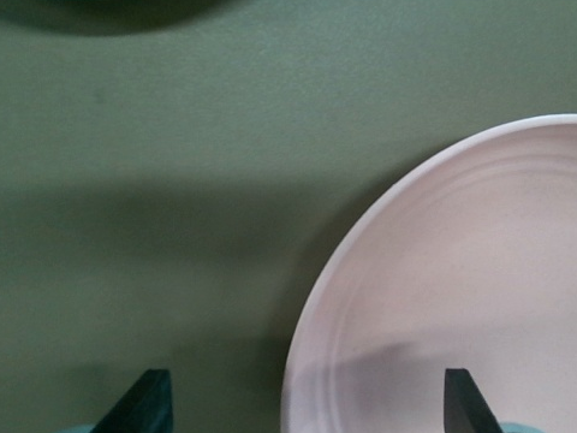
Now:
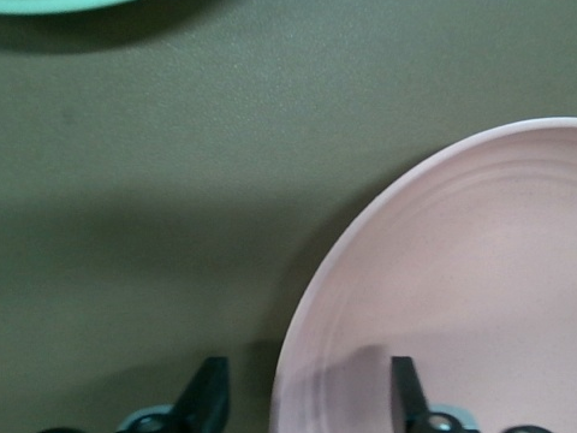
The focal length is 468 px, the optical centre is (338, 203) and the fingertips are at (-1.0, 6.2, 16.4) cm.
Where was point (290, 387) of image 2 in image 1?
[300, 377]
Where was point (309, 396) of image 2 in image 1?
[319, 387]
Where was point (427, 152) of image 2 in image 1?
[444, 143]
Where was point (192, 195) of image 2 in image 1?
[215, 177]
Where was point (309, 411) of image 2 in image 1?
[320, 402]
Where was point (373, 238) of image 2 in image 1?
[387, 226]
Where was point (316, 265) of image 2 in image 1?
[332, 249]
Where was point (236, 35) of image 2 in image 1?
[262, 22]
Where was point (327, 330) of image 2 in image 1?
[339, 317]
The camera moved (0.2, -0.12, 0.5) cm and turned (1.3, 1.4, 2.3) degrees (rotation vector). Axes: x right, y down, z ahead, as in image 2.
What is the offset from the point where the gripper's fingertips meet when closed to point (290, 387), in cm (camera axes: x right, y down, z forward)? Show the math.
Same point in image 1: (300, 377)
Lens distortion: small
Corrected for the turn = (300, 377) rotated by (-1.3, -1.4, -2.3) degrees = (295, 391)
Parallax in x = 295 - 290 = 5 px, too small to triangulate
Depth by eye ~ 14.6 cm
Right of the camera = (x - centre x) * depth / focal length = (290 - 338) * 14.6 / 468 = -1.5 cm
Down from the camera = (y - centre y) * depth / focal length = (387 - 203) * 14.6 / 468 = 5.7 cm
From the fingertips = (right, down, depth) - fingertips = (-1.5, 5.7, 14.6) - (-1.0, 6.2, 16.4) = (-0.5, -0.5, -1.8) cm
Between the fingers? yes
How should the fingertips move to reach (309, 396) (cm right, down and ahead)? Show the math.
Same point in image 1: (319, 387)
Lens distortion: small
Corrected for the turn = (319, 387) rotated by (-1.3, -1.4, -2.3) degrees = (315, 400)
Parallax in x = 315 - 309 = 6 px, too small to triangulate
Depth by eye ~ 15.8 cm
Right of the camera = (x - centre x) * depth / focal length = (309 - 338) * 15.8 / 468 = -1.0 cm
Down from the camera = (y - centre y) * depth / focal length = (396 - 203) * 15.8 / 468 = 6.5 cm
From the fingertips = (right, down, depth) - fingertips = (-1.0, 6.5, 15.8) - (-1.0, 6.2, 16.4) = (0.0, 0.3, -0.6) cm
Between the fingers? yes
